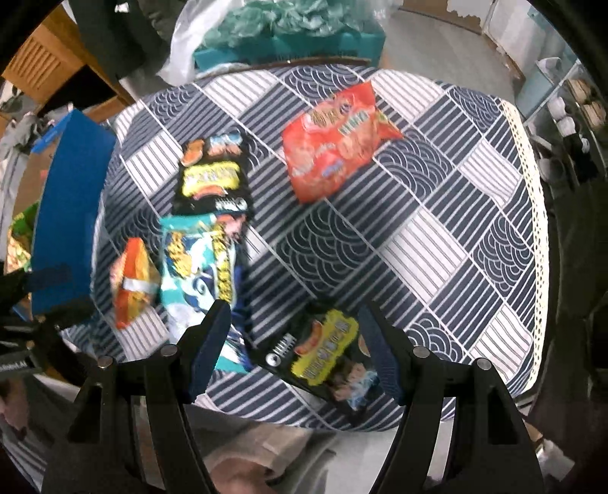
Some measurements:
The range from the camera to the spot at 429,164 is 21.5 cm.
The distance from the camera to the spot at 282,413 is 16.9 cm.
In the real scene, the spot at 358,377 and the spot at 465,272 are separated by 14.9 cm, point to point.
